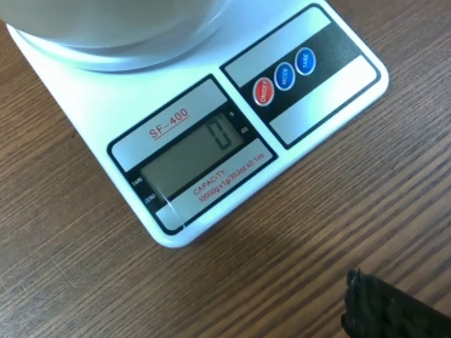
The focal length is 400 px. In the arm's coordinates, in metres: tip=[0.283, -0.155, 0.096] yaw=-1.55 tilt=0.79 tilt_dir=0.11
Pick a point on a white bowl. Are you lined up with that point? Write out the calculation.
White bowl: pixel (115, 12)
Where the gripper would land if lowered vertically: (187, 290)
Error right in the image ≈ -0.020 m
Error up in the image ≈ 0.096 m
Image right, in the arm's axes = (cos(yaw), sin(yaw)) = (cos(-1.55), sin(-1.55)) = (0.021, -1.000)
Image up, in the arm's axes = (-sin(yaw), cos(yaw)) = (1.000, 0.021)
Move = error right · image right + error up · image up = -0.020 · (0.021, -1.000) + 0.096 · (1.000, 0.021) = (0.096, 0.022) m
New position = tip + move = (0.283, -0.155) + (0.096, 0.022) = (0.379, -0.133) m
Distance to move = √(0.096² + 0.022²) = 0.098 m
Lined up (within 0.02 m)? 0.098 ≥ 0.02, so no
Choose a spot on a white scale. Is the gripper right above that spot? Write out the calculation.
White scale: pixel (197, 126)
Where the gripper would land if lowered vertically: (187, 290)
Error right in the image ≈ 0.008 m
Error up in the image ≈ 0.079 m
Image right, in the arm's axes = (cos(yaw), sin(yaw)) = (cos(-1.55), sin(-1.55)) = (0.021, -1.000)
Image up, in the arm's axes = (-sin(yaw), cos(yaw)) = (1.000, 0.021)
Move = error right · image right + error up · image up = 0.008 · (0.021, -1.000) + 0.079 · (1.000, 0.021) = (0.079, -0.006) m
New position = tip + move = (0.283, -0.155) + (0.079, -0.006) = (0.362, -0.161) m
Distance to move = √(0.079² + (-0.006)²) = 0.079 m
Lined up (within 0.02 m)? 0.079 ≥ 0.02, so no
